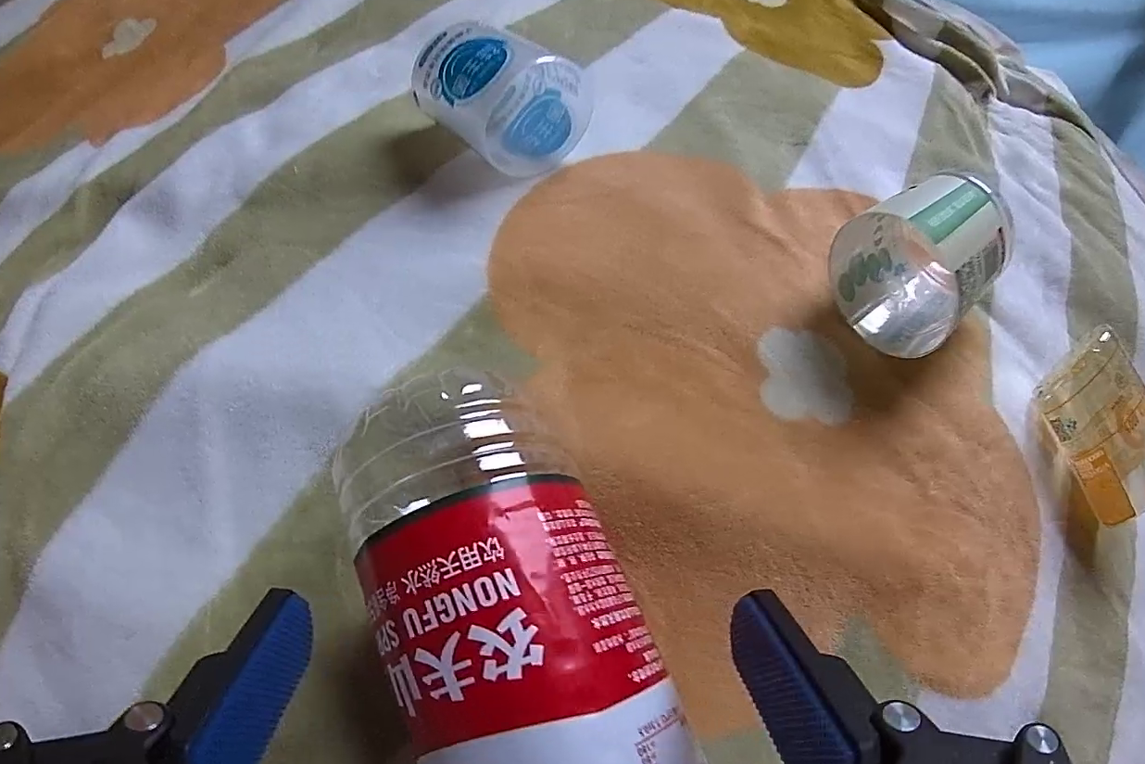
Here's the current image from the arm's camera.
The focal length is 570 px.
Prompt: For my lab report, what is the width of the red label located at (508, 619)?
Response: About 5.5 centimeters

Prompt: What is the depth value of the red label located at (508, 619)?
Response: About 10.5 centimeters

